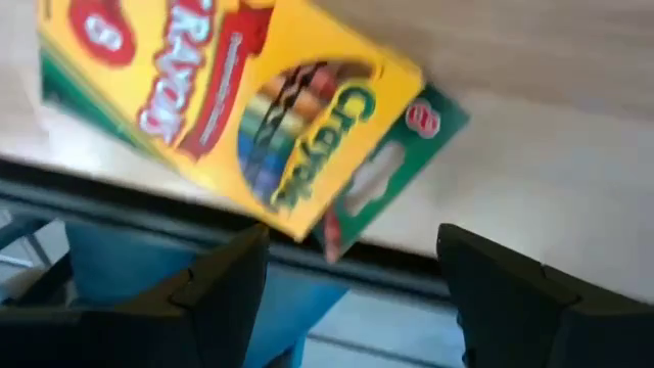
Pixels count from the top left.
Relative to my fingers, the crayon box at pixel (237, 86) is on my left.
